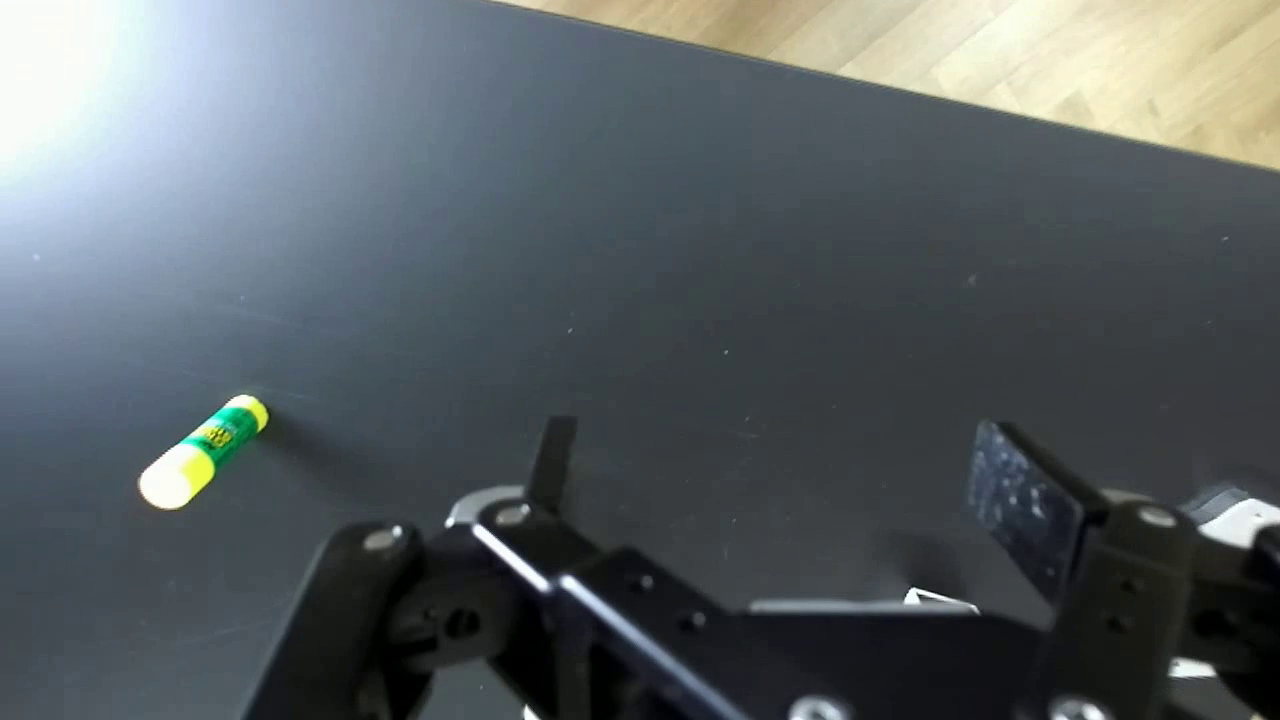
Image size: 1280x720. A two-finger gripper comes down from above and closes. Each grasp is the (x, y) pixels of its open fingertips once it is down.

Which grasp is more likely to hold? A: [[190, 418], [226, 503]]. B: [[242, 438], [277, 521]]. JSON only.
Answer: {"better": "A", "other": "misses"}

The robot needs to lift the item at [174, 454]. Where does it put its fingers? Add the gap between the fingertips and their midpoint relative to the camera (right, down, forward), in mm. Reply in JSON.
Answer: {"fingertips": [[158, 438], [222, 491]], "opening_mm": 52, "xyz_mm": [-301, 68, 487]}

